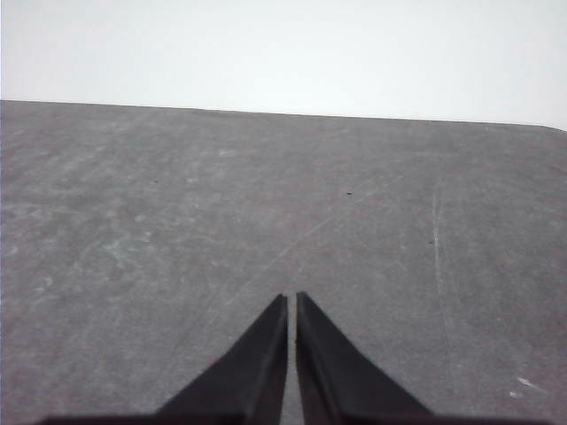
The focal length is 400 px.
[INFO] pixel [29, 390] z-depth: 23 cm
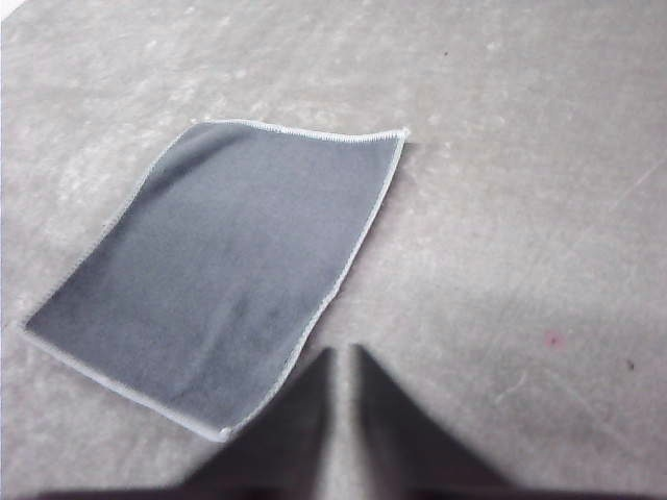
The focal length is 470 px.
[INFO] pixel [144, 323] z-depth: 34 cm
